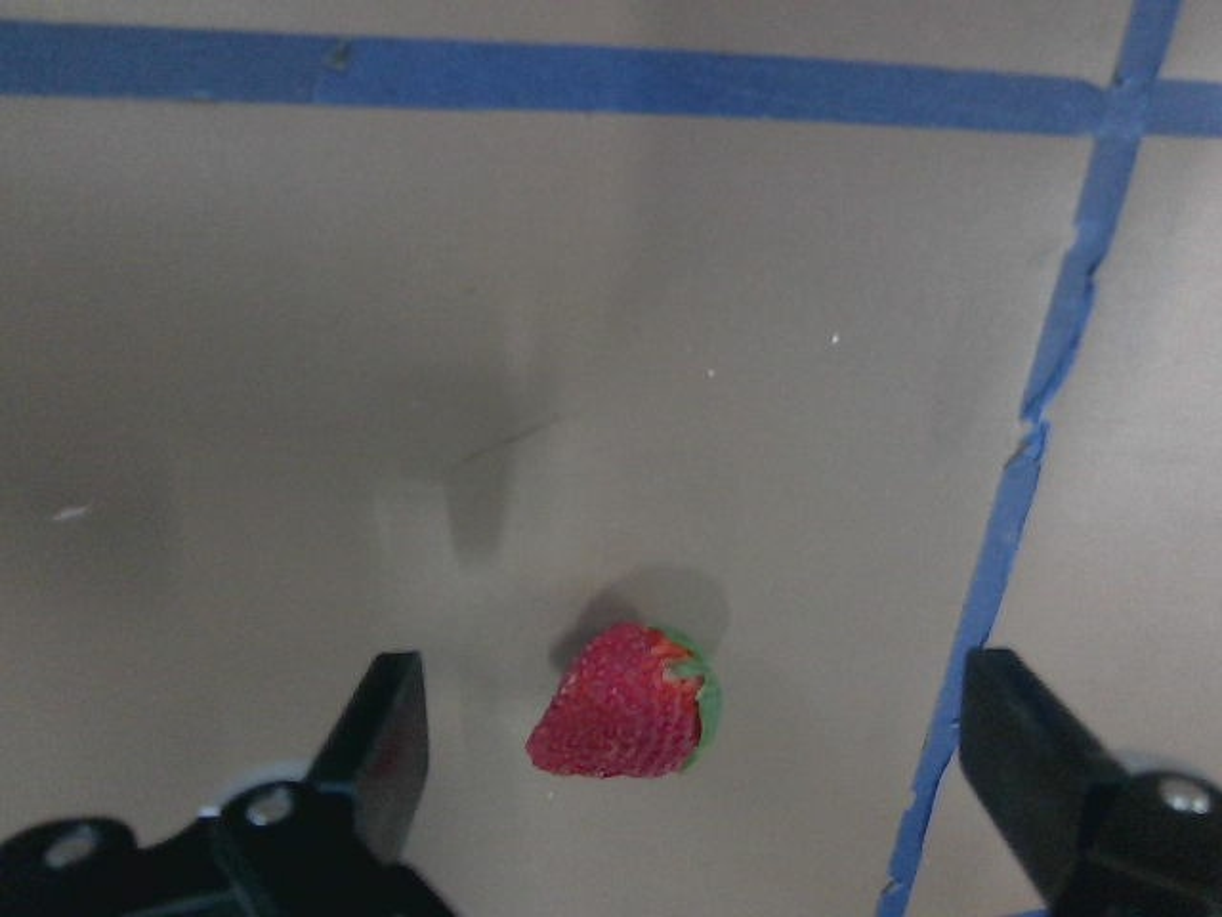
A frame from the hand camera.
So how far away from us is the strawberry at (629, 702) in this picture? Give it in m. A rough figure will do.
Approximately 0.17 meters.
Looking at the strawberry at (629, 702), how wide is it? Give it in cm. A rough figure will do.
The strawberry at (629, 702): about 3 centimeters.
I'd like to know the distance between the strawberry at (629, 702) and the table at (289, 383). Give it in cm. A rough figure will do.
My estimate is 8 centimeters.
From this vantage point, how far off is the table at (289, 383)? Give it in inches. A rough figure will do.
Its depth is about 6 inches.
